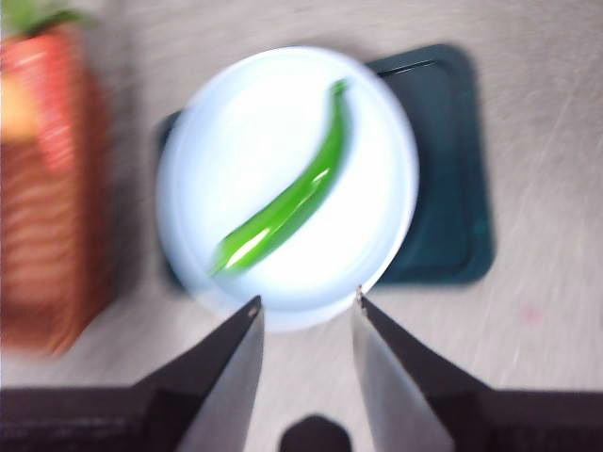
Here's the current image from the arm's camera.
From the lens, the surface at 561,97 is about 0.256 m away.
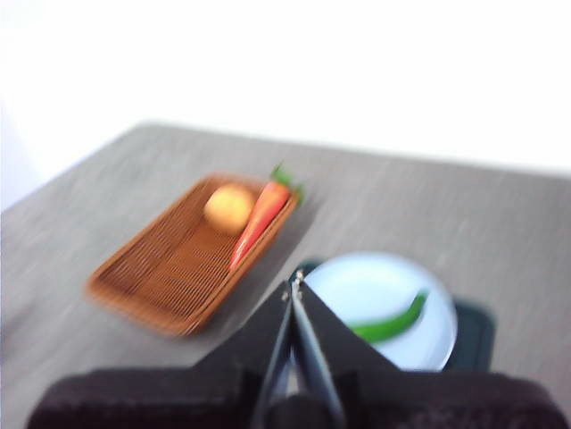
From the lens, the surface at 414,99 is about 0.717 m away.
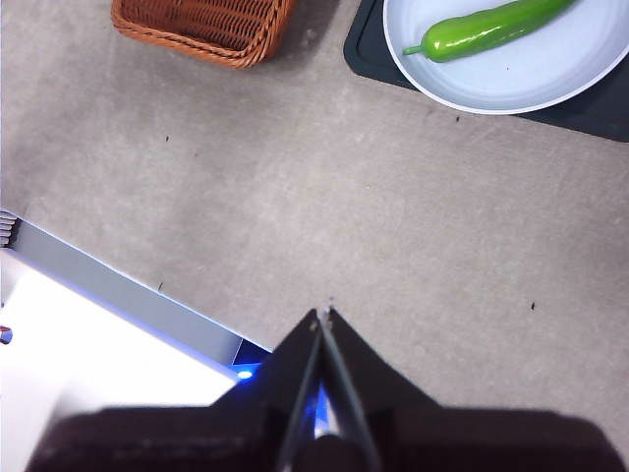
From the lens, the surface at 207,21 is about 0.466 m away.
